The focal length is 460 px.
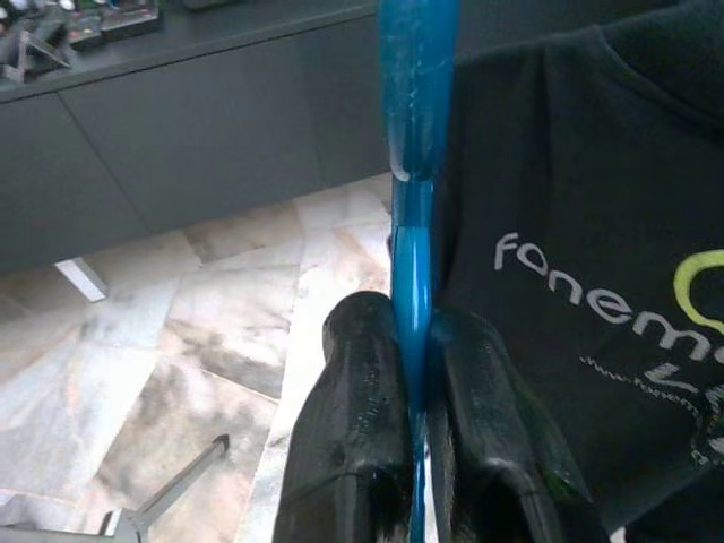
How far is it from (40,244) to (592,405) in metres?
1.020

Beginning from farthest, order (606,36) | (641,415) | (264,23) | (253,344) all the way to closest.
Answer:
(253,344)
(264,23)
(641,415)
(606,36)

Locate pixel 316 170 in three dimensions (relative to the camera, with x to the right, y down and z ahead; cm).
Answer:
(-10.3, -21.4, 97.2)

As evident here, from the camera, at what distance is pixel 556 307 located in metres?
0.320

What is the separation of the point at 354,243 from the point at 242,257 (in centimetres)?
29.7

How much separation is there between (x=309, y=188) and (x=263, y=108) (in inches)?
8.23

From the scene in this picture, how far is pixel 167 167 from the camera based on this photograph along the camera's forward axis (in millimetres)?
878

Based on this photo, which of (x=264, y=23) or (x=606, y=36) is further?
(x=264, y=23)

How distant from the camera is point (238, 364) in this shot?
1.014m

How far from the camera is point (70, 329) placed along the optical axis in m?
1.145

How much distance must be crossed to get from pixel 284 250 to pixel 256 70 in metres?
0.508

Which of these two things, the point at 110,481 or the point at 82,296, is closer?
the point at 110,481

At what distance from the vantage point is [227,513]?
0.820 m

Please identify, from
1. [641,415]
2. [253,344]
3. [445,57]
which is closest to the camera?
[445,57]

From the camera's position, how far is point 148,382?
101.9cm

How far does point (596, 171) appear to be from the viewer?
230 mm

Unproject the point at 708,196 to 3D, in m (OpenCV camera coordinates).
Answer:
(0.152, -0.034, 0.204)

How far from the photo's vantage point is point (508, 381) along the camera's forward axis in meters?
0.067

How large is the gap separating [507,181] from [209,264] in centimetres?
106.6

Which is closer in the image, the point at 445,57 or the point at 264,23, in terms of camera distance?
the point at 445,57

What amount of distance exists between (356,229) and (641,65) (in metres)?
1.040

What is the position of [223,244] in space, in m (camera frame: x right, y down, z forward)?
(-0.383, -0.074, 1.254)

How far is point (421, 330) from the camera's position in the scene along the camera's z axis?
0.091 metres
